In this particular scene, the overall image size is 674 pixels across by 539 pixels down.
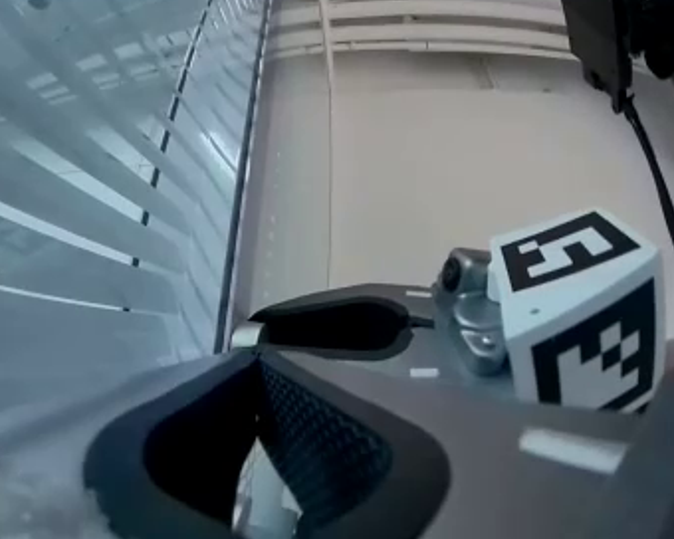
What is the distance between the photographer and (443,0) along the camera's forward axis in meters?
1.241

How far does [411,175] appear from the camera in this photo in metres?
1.658

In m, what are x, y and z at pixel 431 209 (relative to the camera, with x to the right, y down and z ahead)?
(0.517, -0.310, 1.643)

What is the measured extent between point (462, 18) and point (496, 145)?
784 mm

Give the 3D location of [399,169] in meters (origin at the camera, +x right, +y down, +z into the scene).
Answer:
(0.367, -0.543, 1.655)

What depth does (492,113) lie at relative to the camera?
1793 millimetres

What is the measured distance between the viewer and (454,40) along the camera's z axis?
145.7 cm

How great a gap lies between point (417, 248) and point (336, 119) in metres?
0.873

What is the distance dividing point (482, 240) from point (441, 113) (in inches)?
31.93

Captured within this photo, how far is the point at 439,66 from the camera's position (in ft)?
5.970

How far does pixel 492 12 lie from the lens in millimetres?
1300

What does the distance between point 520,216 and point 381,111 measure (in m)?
1.017

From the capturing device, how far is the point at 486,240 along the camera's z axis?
5.429 ft

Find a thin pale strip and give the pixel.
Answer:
(264,536)

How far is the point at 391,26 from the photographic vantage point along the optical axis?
52.79 inches
